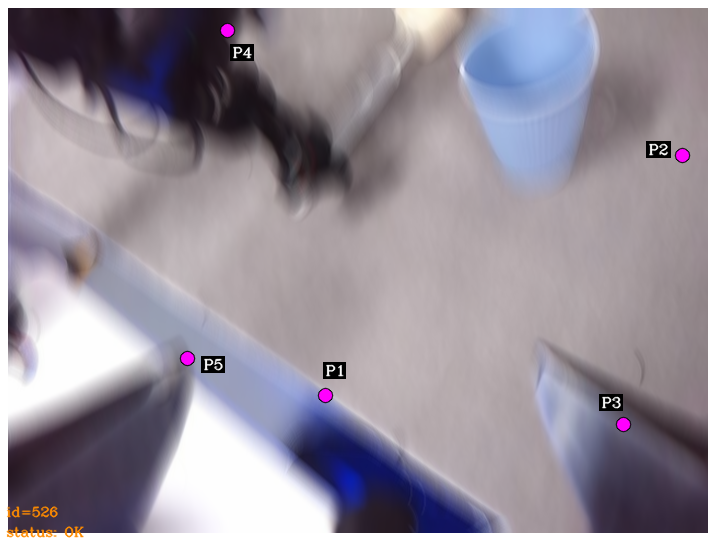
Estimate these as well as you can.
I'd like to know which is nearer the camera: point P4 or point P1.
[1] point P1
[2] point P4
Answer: 2
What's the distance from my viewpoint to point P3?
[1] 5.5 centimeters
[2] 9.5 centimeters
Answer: 2
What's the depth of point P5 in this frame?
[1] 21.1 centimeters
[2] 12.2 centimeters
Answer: 2
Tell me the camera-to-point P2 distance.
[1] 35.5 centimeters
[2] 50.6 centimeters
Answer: 1
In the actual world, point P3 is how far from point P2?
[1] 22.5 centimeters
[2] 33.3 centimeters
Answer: 2
